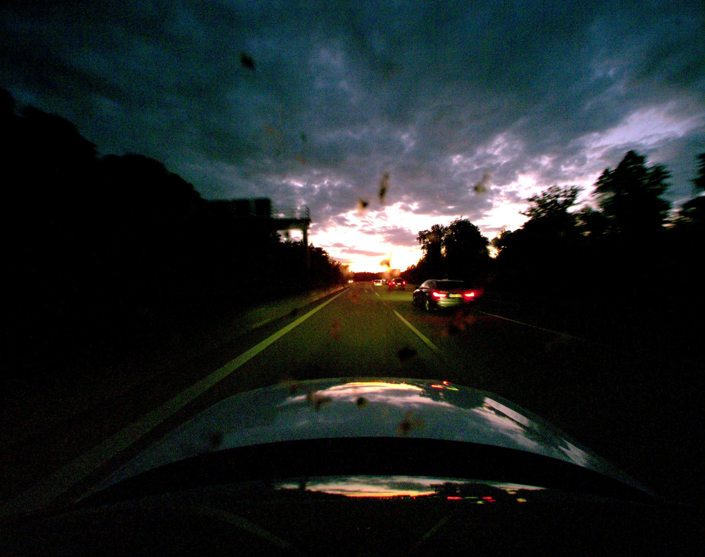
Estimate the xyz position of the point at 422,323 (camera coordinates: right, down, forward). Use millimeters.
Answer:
(2073, 1464, 8353)

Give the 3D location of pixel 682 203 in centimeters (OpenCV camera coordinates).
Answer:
(6765, -1509, 5499)

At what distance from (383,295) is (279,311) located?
12888mm

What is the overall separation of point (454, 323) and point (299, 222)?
18.2 meters

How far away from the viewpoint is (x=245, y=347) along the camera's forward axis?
566 cm

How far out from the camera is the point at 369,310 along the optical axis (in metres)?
11.9

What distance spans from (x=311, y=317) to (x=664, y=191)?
96.8 meters

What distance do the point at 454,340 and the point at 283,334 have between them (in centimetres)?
428

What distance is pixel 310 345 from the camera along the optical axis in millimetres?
5837

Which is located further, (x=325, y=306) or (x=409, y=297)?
(x=409, y=297)

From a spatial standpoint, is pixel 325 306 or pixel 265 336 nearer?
pixel 265 336

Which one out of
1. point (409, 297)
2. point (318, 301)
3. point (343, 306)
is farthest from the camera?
point (409, 297)

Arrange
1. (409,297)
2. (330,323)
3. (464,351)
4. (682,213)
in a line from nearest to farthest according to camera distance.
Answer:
(464,351)
(330,323)
(409,297)
(682,213)

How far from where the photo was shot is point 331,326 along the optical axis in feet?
26.6

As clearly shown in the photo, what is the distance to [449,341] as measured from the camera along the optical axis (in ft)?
19.8

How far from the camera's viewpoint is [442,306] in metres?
9.80

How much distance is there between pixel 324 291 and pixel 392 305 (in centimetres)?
1128

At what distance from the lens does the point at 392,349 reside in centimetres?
543

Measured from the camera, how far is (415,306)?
13.5m

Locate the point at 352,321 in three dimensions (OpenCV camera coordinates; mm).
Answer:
(-172, 1480, 8818)

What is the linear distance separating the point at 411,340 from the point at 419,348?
609mm

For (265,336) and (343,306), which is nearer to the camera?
(265,336)

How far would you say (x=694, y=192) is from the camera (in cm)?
5336
